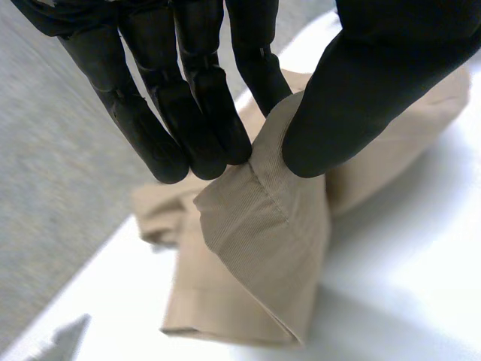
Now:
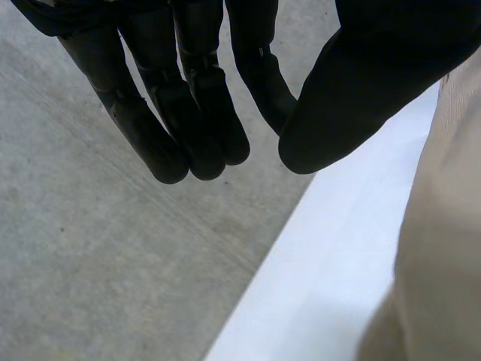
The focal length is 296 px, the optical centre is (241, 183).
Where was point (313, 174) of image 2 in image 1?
hidden
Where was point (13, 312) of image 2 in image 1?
out of view
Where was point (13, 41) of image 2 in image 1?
out of view
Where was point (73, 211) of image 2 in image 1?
out of view
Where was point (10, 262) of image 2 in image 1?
out of view
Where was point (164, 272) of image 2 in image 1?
[78, 160]
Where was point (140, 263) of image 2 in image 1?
[54, 147]
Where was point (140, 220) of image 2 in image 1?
[58, 108]
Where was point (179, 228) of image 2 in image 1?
[97, 123]
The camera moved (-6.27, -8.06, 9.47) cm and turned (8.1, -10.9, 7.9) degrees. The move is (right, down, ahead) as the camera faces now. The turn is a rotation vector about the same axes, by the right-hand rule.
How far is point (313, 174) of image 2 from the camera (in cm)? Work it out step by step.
In image 1: hidden, so can't triangulate
Estimated depth ≈ 67.0 cm
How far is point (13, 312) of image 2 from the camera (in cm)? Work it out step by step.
In image 1: out of view, so can't triangulate
Estimated depth ≈ 42.3 cm
